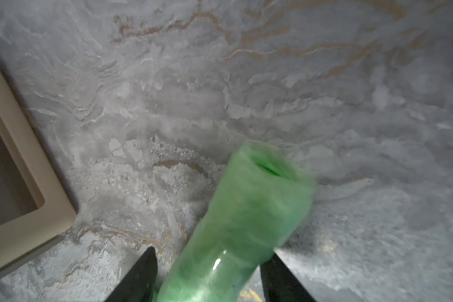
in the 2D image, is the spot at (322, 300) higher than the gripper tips no
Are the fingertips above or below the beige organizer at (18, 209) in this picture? below
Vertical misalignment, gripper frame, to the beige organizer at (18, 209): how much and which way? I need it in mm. 6 up
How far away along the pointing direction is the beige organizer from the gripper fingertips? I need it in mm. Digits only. 27
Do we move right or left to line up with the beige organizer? left
